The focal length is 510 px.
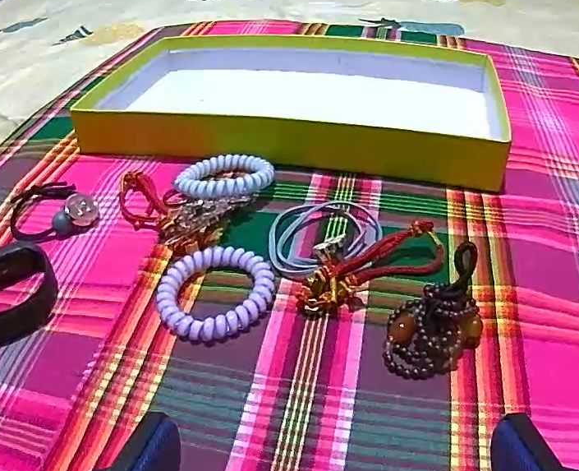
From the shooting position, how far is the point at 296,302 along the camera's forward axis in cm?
21.8

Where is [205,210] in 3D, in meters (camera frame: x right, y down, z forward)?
(-0.042, -0.013, 0.250)

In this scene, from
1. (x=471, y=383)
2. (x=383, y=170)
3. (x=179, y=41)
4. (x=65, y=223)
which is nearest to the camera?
(x=471, y=383)

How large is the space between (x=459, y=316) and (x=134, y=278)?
5.85 inches

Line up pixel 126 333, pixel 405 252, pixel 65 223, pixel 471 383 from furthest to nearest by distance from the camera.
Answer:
pixel 65 223, pixel 405 252, pixel 126 333, pixel 471 383

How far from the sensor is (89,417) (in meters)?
0.175

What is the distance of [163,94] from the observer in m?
0.395

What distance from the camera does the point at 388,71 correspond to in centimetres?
39.2

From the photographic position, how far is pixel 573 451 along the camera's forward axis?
151mm

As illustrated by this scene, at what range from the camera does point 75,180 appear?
305 millimetres

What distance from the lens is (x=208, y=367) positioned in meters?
0.193

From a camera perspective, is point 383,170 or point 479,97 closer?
point 383,170

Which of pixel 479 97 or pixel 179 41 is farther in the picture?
pixel 179 41

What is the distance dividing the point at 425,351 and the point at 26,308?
0.578 ft

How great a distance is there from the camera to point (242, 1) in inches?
35.78

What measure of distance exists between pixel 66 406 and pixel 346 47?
1.091ft

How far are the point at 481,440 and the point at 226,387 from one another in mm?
97

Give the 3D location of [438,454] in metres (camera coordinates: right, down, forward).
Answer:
(0.051, 0.075, 0.158)

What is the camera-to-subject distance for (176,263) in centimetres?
23.0

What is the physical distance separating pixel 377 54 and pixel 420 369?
0.285 meters

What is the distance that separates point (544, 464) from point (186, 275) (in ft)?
0.580

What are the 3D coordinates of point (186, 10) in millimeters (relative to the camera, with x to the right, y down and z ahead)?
(-199, -430, 883)

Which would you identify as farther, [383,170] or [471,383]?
[383,170]
